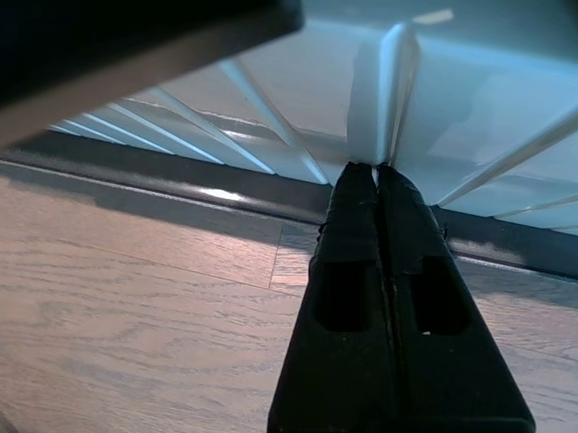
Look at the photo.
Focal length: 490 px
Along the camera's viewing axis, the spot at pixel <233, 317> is 48.2 cm out.
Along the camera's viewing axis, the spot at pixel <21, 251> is 52.2 cm out.
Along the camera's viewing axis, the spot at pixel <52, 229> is 51.8 cm out.
